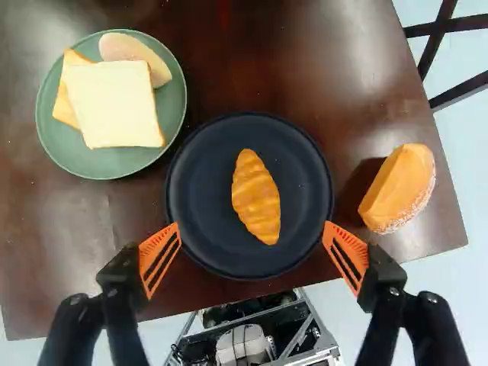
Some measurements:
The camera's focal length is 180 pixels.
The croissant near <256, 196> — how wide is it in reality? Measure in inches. 2.7in.
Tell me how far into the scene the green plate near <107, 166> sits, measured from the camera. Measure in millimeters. 293mm.
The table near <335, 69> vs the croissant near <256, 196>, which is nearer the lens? The croissant.
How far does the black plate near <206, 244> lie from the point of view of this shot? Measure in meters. 0.280m.
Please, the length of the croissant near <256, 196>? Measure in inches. 4.8in.
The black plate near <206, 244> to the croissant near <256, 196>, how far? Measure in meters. 0.112m.
